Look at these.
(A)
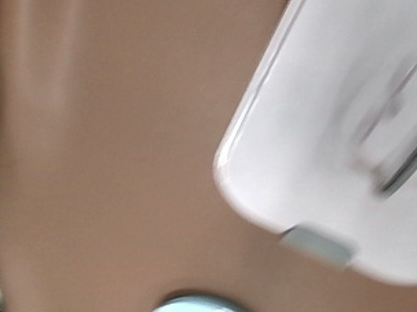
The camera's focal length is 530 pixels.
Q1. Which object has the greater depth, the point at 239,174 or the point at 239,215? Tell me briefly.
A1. The point at 239,215, I'd say.

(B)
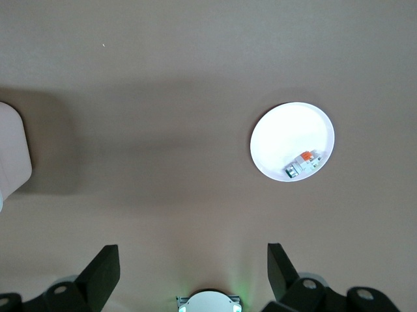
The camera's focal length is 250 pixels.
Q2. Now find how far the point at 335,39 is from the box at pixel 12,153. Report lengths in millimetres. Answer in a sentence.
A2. It comes to 685 mm.

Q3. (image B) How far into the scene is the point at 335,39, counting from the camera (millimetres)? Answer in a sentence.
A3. It's about 492 mm away.

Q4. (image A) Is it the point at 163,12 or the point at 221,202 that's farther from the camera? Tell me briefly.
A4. Looks like the point at 221,202.

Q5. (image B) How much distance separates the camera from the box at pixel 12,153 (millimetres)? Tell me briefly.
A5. Somewhere near 506 mm.

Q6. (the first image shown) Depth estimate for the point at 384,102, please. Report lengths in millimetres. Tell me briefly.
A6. Estimated at 371 mm.

